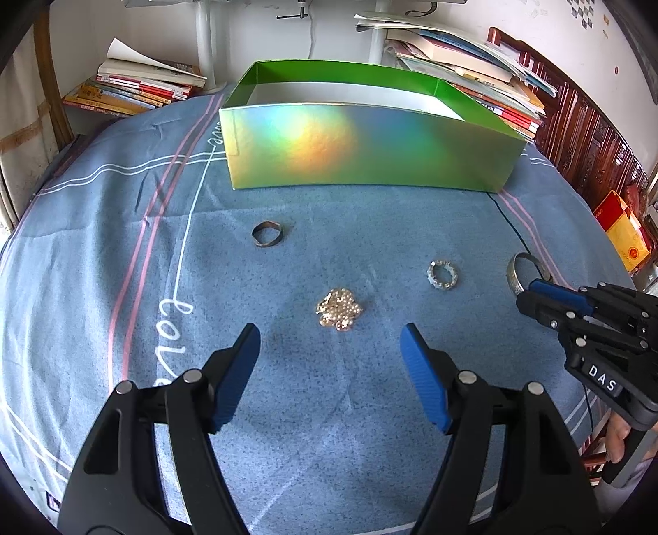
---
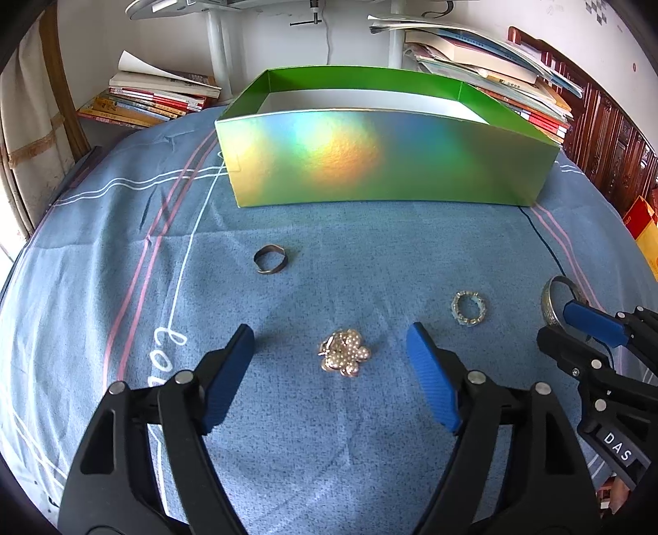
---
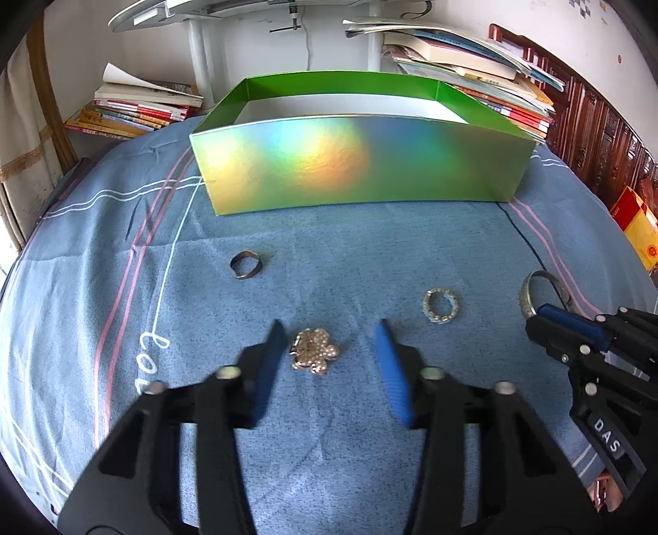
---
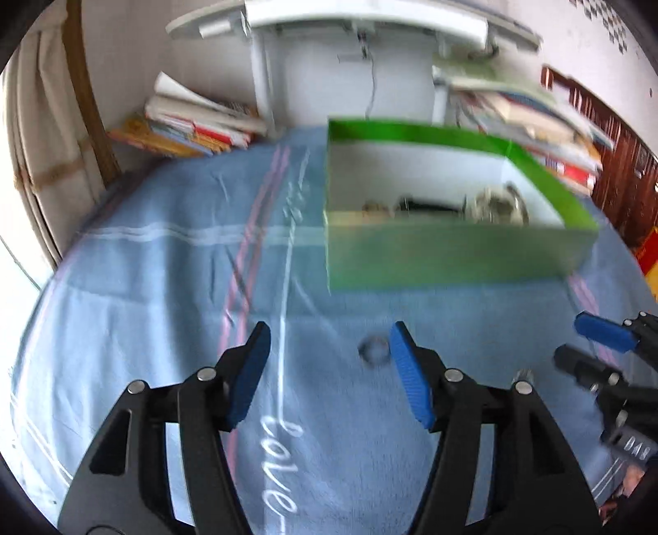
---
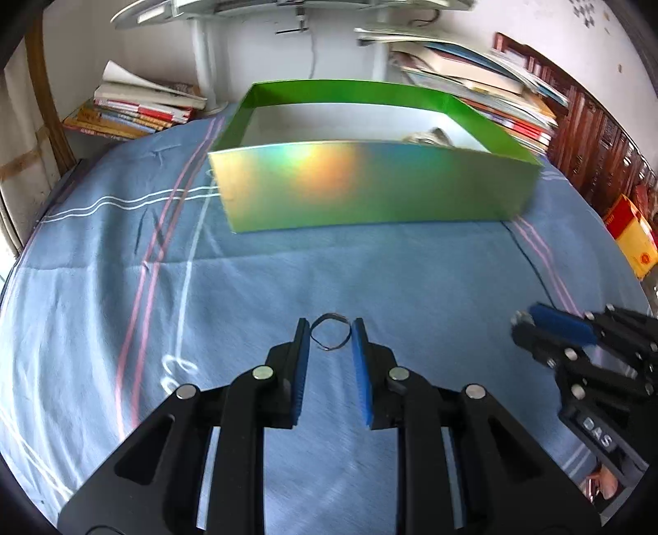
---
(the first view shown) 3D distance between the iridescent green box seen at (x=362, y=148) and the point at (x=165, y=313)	17.7 cm
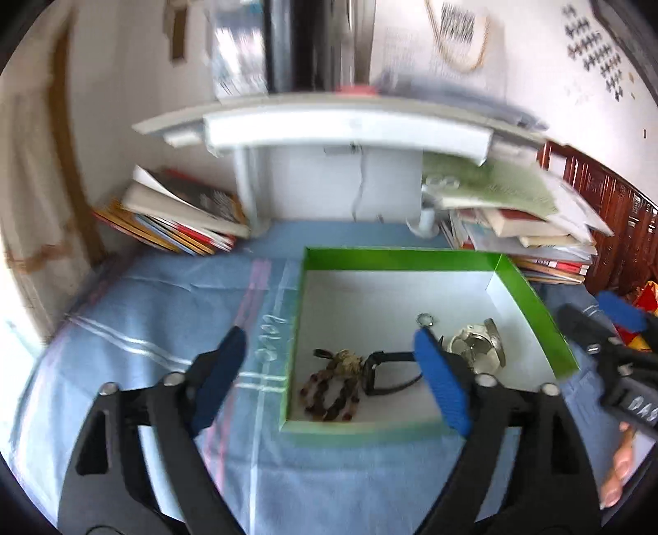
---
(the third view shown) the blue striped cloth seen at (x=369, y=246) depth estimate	16.7 cm
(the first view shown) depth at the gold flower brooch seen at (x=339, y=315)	12.6 cm
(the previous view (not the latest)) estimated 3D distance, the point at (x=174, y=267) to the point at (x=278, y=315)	9.4 cm
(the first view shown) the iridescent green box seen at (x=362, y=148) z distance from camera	17.6 cm
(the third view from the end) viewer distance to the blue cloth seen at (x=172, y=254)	22.5 cm
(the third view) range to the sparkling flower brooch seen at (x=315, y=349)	11.1 cm
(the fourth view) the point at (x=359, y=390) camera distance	14.5 cm
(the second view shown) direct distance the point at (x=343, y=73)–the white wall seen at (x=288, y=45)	27.0 cm
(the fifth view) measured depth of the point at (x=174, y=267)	16.8 cm
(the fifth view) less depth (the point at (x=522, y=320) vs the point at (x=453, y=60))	the point at (x=522, y=320)
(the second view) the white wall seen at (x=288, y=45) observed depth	38.3 cm
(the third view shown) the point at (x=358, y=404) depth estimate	10.5 cm
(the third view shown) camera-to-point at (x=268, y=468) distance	8.4 cm
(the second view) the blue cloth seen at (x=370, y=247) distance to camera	15.9 cm
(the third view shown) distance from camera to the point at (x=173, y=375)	10.9 cm
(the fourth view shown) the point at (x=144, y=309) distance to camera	18.5 cm
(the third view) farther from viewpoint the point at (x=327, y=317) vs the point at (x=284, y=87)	the point at (x=284, y=87)
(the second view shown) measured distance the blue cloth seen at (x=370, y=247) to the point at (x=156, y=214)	18.7 cm
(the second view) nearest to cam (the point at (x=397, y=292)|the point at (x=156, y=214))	the point at (x=397, y=292)
